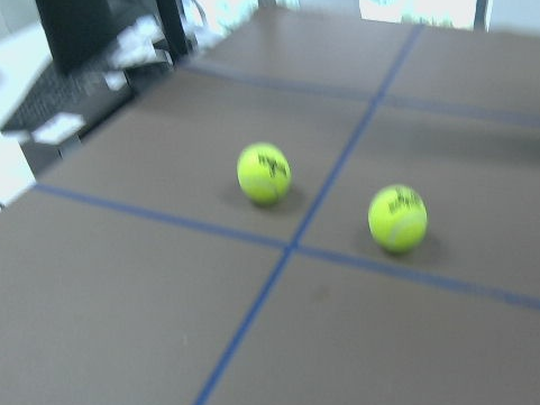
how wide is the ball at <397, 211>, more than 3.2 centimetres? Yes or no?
Yes.
